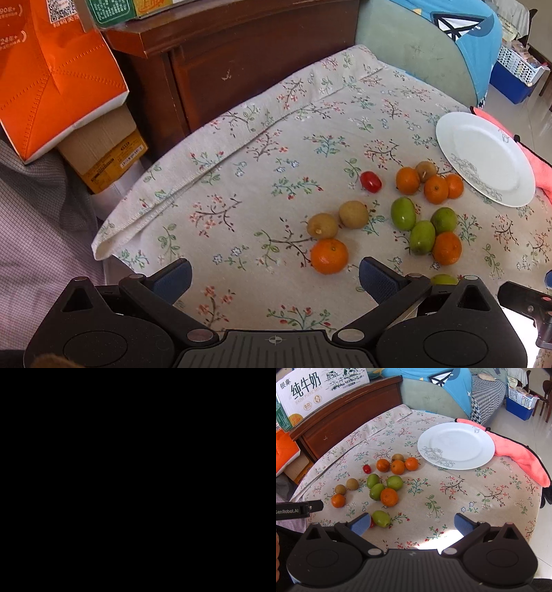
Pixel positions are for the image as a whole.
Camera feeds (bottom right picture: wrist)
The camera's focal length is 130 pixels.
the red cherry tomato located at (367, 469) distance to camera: 304 millimeters
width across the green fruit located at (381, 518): 36 millimeters
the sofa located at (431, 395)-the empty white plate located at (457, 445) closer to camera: the empty white plate
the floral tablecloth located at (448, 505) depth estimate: 229 millimeters
